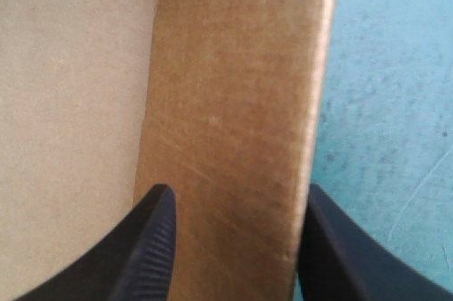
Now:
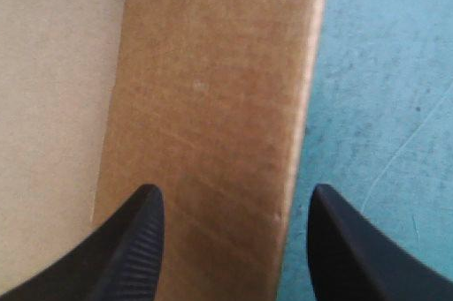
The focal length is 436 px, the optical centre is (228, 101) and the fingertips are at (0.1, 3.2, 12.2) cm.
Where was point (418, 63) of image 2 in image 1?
[443, 88]
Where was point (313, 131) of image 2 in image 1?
[337, 158]
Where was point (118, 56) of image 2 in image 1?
[146, 90]
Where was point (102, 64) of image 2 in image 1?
[121, 95]
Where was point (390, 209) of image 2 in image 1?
[419, 237]
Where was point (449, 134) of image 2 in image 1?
out of view
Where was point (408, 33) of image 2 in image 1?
[432, 57]
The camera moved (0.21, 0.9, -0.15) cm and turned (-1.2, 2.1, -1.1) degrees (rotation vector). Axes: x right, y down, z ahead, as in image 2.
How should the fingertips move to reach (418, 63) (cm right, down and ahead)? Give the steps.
Same point in image 1: (443, 88)
Lens distortion: small
Without the rotation = (443, 88) rotated by (1.2, -2.1, 1.1) degrees = (424, 83)
Shift in y = 83 − 63 = 20 px
Pixels from centre = 83 − 101 = -18 px
Depth = (focal length × move down − pixels from centre × move ahead) / shift = (436 × 0.9 − (-18) × (-0.15)) / 20 = (392.4 − 2.7) / 20 = 389.7 / 20 = 19.5 cm
Right of the camera = (x − centre x) × depth / focal length = (418 − 228) × 19.5 / 436 = 8.5 cm
Down from the camera = (y − centre y) × depth / focal length = (63 − 101) × 19.5 / 436 = -1.7 cm
Offset = (right, down, depth) − fingertips = (8.5, -1.7, 19.5) − (0.1, 3.2, 12.2) = (8.4, -4.9, 7.3) cm
Between the fingers? no
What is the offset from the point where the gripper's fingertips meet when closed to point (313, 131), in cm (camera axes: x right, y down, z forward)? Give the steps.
Same point in image 1: (337, 158)
Lens distortion: small
Without the rotation = (337, 158) rotated by (1.2, -2.1, 1.1) degrees = (319, 150)
Shift in y = 150 − 131 = 19 px
Pixels from centre = 150 − 101 = 49 px
Depth = (focal length × move down − pixels from centre × move ahead) / shift = (436 × 0.9 − 49 × (-0.15)) / 19 = (392.4 − (-7.35)) / 19 = 399.75 / 19 = 21.0 cm
Right of the camera = (x − centre x) × depth / focal length = (313 − 228) × 21.0 / 436 = 4.1 cm
Down from the camera = (y − centre y) × depth / focal length = (131 − 101) × 21.0 / 436 = 1.4 cm
Offset = (right, down, depth) − fingertips = (4.1, 1.4, 21.0) − (0.1, 3.2, 12.2) = (4.0, -1.8, 8.8) cm
Between the fingers? no
